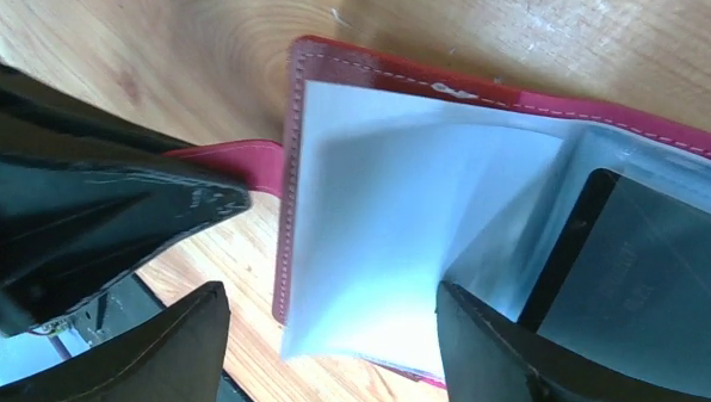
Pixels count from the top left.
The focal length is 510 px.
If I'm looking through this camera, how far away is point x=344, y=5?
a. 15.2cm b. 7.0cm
a. 15.2cm

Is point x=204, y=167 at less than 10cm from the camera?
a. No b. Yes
a. No

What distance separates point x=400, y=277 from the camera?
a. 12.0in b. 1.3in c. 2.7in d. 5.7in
d. 5.7in

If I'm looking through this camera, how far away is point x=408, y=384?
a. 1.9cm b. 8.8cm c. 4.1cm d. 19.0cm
d. 19.0cm

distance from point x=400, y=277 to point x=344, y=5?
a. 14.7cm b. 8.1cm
b. 8.1cm

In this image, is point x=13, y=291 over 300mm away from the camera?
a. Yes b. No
b. No

